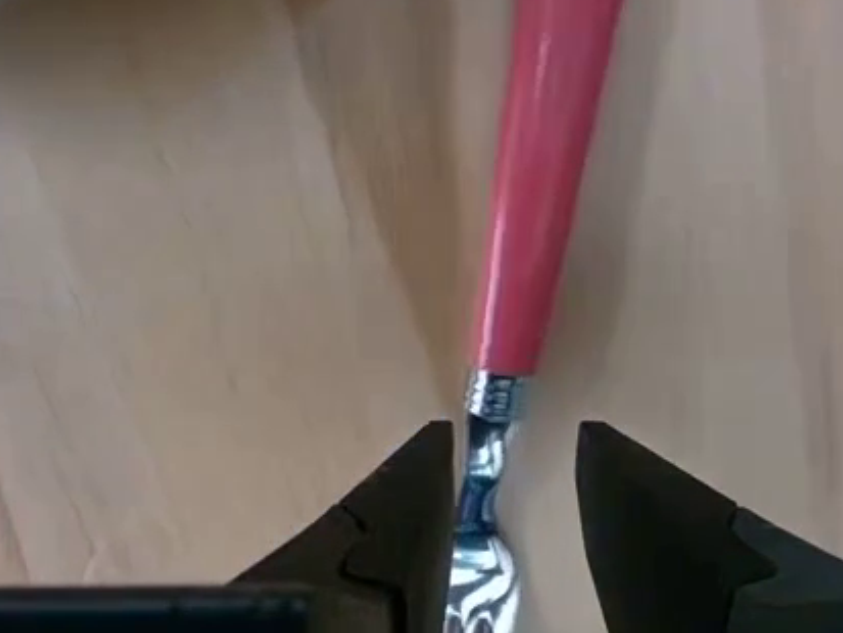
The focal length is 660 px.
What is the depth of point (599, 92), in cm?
11.4
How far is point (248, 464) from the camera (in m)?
0.13
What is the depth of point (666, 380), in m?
0.14
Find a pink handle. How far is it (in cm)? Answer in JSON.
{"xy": [568, 1], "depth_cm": 10.7}
